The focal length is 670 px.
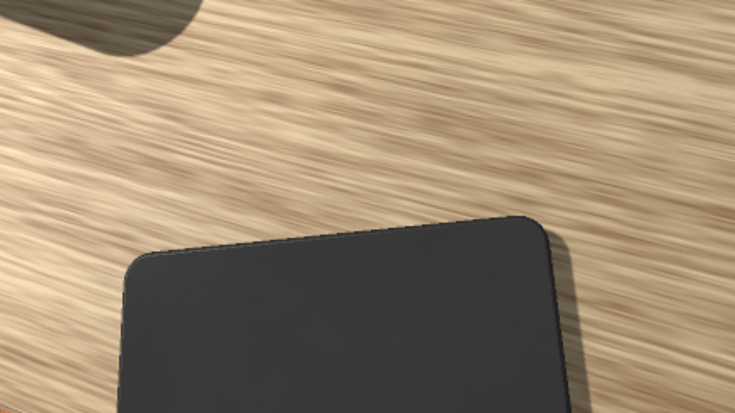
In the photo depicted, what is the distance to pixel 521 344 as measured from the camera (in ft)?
0.70

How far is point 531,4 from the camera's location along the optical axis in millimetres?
254

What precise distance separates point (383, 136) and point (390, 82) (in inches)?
0.89

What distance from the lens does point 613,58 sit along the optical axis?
24.2 centimetres

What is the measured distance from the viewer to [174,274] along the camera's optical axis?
24.4cm

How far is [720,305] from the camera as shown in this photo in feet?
0.69

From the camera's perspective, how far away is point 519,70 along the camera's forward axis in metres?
0.25

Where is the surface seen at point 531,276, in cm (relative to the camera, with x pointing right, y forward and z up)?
(5.4, 21.8, -2.3)

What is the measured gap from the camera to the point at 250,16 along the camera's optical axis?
27.8cm

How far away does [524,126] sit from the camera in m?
0.24

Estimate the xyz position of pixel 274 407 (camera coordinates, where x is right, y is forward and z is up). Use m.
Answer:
(-0.031, 0.223, -0.067)

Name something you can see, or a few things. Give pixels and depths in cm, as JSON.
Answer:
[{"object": "phone", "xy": [344, 345], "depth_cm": 22.4}]
